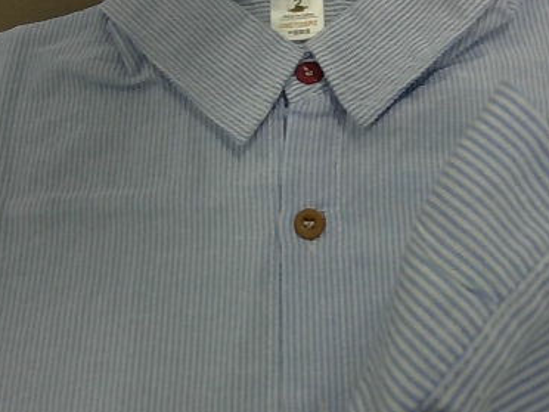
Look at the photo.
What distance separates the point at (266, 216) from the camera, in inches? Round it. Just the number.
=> 12
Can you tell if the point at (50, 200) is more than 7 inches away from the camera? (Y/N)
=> Y
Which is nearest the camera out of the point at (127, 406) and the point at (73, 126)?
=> point at (127, 406)
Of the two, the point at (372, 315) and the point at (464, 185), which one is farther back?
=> point at (372, 315)
